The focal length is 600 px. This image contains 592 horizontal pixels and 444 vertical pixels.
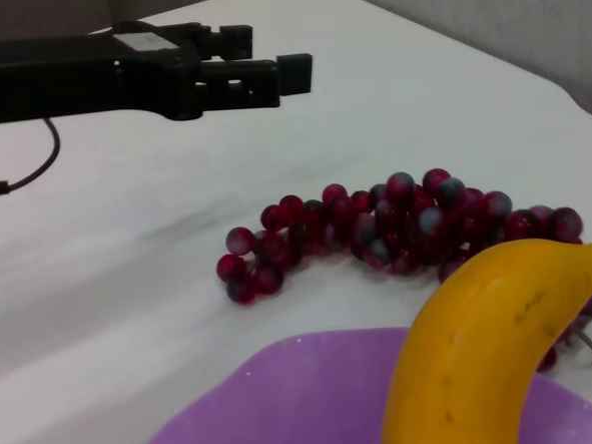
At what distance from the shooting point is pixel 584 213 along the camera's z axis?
449 millimetres

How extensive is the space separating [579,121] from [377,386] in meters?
0.375

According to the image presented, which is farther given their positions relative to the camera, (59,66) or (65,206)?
(65,206)

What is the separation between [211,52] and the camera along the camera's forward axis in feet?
1.139

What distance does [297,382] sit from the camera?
287 mm

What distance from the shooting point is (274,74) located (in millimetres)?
288

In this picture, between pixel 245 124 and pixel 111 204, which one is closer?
pixel 111 204

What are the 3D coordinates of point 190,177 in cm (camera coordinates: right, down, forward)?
(-8.5, -3.6, 49.4)

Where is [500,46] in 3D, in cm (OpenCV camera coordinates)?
(22.0, -18.9, 65.5)

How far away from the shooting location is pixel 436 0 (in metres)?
0.705

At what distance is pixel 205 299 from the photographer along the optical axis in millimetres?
390

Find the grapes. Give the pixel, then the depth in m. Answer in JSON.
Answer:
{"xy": [403, 225], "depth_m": 0.397}

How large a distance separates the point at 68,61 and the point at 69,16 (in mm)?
1772

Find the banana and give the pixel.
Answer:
(482, 354)

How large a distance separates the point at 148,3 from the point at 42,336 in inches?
55.25

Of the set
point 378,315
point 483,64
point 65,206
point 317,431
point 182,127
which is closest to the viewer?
point 317,431

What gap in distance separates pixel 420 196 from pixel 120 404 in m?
0.216

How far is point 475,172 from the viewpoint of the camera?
492 mm

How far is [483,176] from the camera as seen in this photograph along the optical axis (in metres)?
0.488
